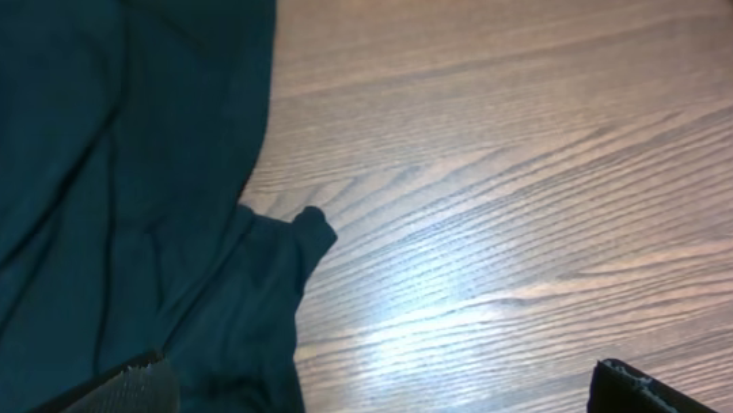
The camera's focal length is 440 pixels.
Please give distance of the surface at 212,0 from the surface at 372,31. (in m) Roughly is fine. Approx. 0.15 m
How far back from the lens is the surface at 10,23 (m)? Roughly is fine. Approx. 0.38 m
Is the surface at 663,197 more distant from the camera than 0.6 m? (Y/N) N
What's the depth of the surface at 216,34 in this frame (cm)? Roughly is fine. Approx. 40 cm
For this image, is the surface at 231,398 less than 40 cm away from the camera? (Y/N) Y
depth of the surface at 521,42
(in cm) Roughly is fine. Approx. 42 cm
